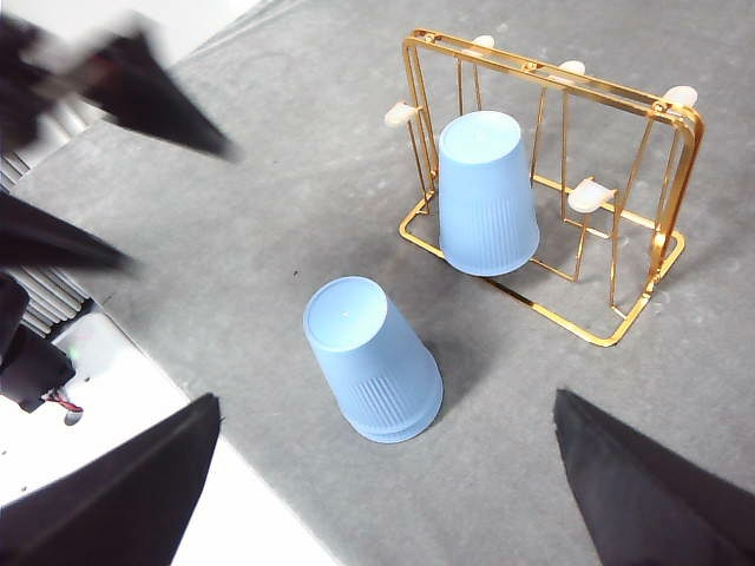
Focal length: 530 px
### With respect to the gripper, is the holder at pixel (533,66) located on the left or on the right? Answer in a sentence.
With respect to the fingers, the holder at pixel (533,66) is located on the right.

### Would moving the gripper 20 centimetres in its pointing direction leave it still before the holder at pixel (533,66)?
Yes.

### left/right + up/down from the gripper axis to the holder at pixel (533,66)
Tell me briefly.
You'd move 9.7 centimetres to the right and 7.7 centimetres up.

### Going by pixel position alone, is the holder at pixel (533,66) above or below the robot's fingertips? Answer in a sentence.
The holder at pixel (533,66) appears above the robot's fingertips in the photo.

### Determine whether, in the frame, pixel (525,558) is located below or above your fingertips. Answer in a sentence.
Pixel (525,558) appears below the fingertips in the frame.

